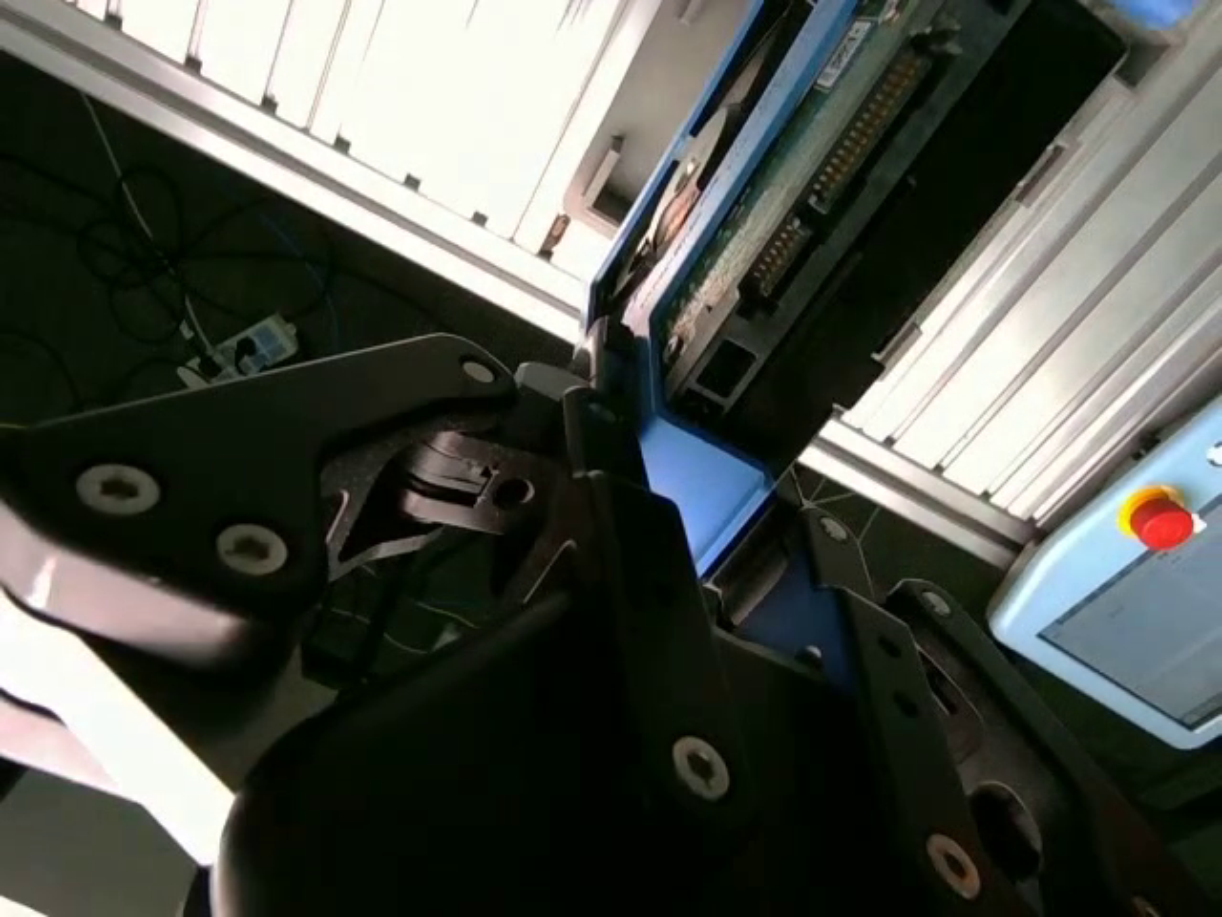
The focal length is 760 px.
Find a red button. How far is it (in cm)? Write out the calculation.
Position in the image: (1159, 524)
Edges: (1161, 499), (1161, 549)
Apparent span = 549 - 499 = 50 px
Physical span ~ 2.9 cm
Distance from the camera = focal length * physical span / apparent span = 760 * 2.9 / 50 = 44.1 cm
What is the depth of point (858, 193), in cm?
11.4
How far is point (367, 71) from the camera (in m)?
0.38
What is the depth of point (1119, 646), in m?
0.50
